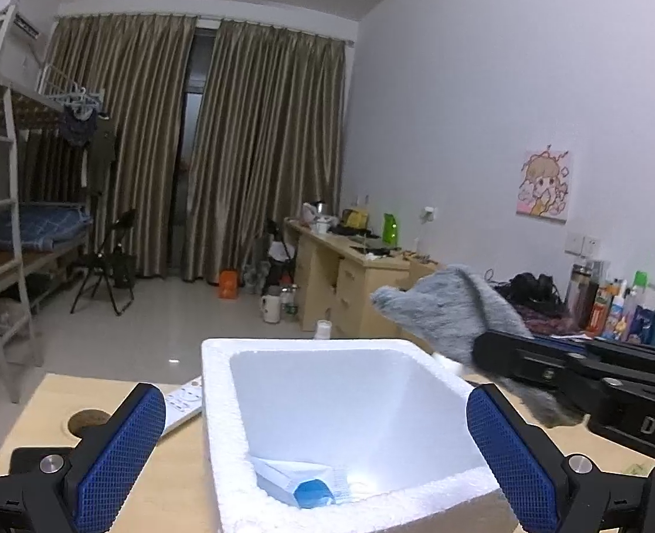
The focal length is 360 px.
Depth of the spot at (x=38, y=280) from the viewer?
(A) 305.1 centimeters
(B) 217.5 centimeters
(B)
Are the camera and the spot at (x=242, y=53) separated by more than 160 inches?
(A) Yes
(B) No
(B)
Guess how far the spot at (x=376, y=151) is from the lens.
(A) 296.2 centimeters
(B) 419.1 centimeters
(A)
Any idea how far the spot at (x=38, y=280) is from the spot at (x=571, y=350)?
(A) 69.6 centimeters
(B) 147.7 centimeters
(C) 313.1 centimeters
(C)
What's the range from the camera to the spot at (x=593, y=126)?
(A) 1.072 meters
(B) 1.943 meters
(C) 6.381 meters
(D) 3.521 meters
(A)
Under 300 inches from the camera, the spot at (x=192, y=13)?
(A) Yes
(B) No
(A)
